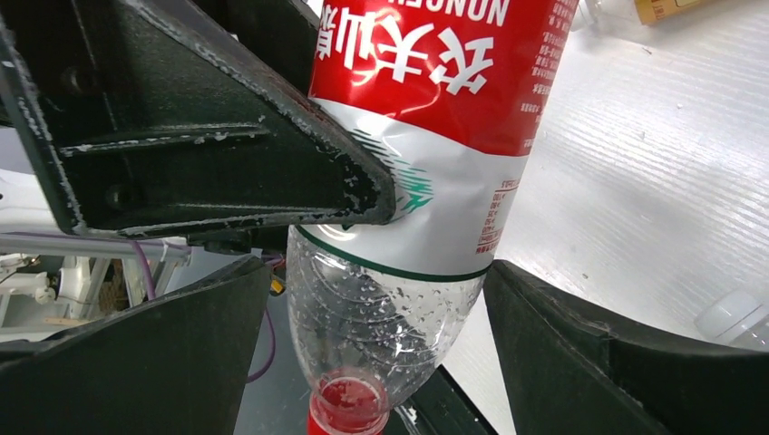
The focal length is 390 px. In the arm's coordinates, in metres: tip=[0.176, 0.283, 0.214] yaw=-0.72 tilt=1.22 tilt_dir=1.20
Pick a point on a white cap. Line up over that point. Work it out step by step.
White cap: at (738, 312)
Where the gripper would land: (375, 263)
Error right in the picture ≈ 0.098 m
Error up in the picture ≈ -0.019 m
Picture right, in the arm's axes = (cos(yaw), sin(yaw)) = (cos(-0.72), sin(-0.72)) = (0.752, -0.659)
Picture up, in the arm's axes = (-sin(yaw), cos(yaw)) = (0.659, 0.752)
Move = error right · picture right + error up · picture up = 0.098 · (0.752, -0.659) + (-0.019) · (0.659, 0.752) = (0.061, -0.079) m
Goal = tip + move = (0.176, 0.283) + (0.061, -0.079) = (0.237, 0.204) m
Distance to move = √(0.061² + (-0.079)²) = 0.100 m
Lined up to begin with (within 0.02 m)? 0.100 ≥ 0.02, so no
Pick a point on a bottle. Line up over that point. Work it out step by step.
Bottle: at (433, 70)
Where the gripper would land: (375, 263)
Error right in the picture ≈ 0.059 m
Error up in the picture ≈ 0.037 m
Picture right, in the arm's axes = (cos(yaw), sin(yaw)) = (cos(-0.72), sin(-0.72)) = (0.752, -0.659)
Picture up, in the arm's axes = (-sin(yaw), cos(yaw)) = (0.659, 0.752)
Move = error right · picture right + error up · picture up = 0.059 · (0.752, -0.659) + 0.037 · (0.659, 0.752) = (0.069, -0.011) m
Goal = tip + move = (0.176, 0.283) + (0.069, -0.011) = (0.245, 0.272) m
Distance to move = √(0.069² + (-0.011)²) = 0.070 m
Lined up to begin with (within 0.02 m)? 0.070 ≥ 0.02, so no
